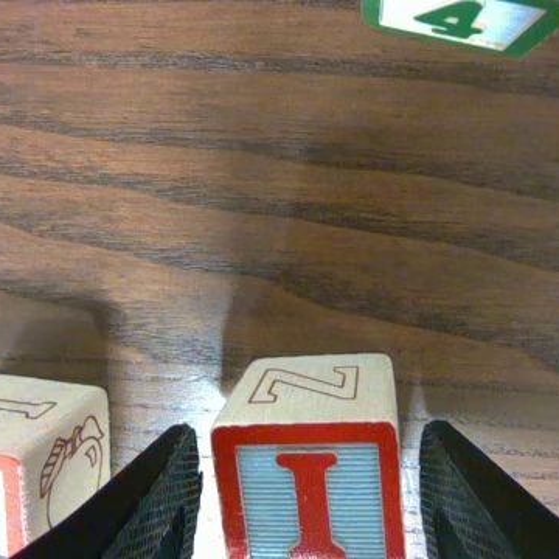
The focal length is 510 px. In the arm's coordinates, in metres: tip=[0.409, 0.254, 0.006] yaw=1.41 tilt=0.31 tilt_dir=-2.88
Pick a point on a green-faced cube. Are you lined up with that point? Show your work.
Green-faced cube: pixel (499, 25)
Where the gripper would land: (301, 461)
Gap right in the picture ≈ 0.030 m
Gap up in the picture ≈ 0.076 m
Picture right, in the arm's axes = (cos(yaw), sin(yaw)) = (cos(1.41), sin(1.41)) = (0.160, 0.987)
Picture up, in the arm's axes = (-sin(yaw), cos(yaw)) = (-0.987, 0.160)
Move = gap right * picture right + gap up * picture up = 0.030 * (0.160, 0.987) + 0.076 * (-0.987, 0.160) = (-0.070, 0.042) m
New position = tip + move = (0.409, 0.254) + (-0.070, 0.042) = (0.339, 0.296) m
Length of the move = sqrt((-0.070)^2 + 0.042^2) = 0.082 m
Lined up (within 0.02 m)? 0.082 >= 0.02, so no
